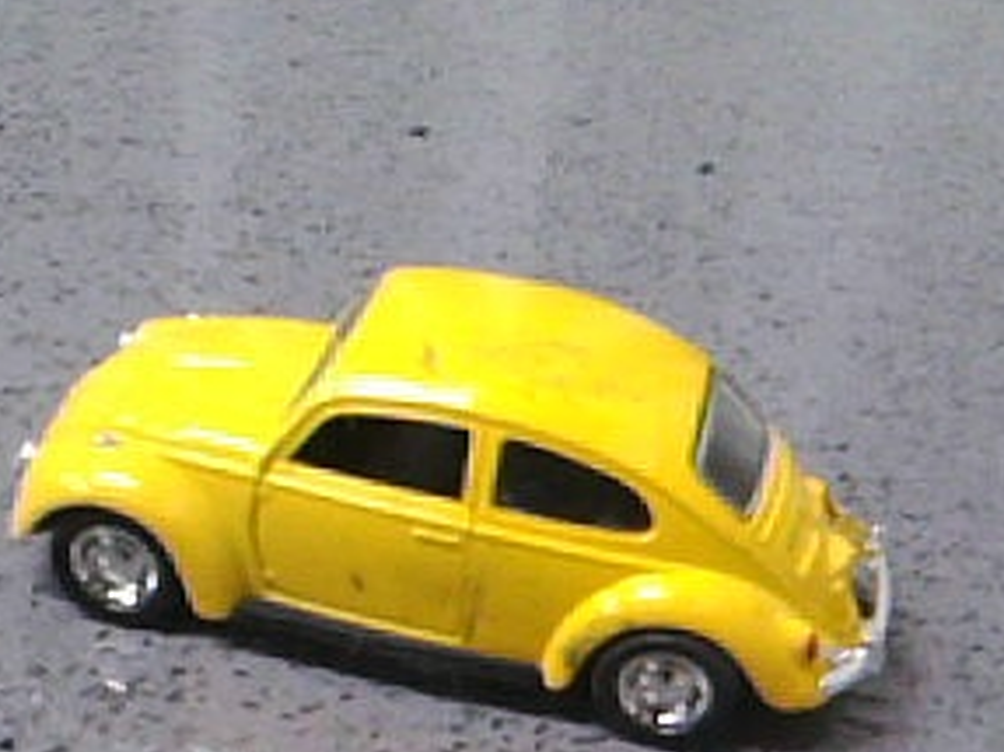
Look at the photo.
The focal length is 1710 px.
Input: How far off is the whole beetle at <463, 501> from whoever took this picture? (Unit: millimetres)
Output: 199 millimetres
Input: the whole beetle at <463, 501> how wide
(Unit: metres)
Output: 0.047 metres
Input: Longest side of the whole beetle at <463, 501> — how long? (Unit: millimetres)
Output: 107 millimetres
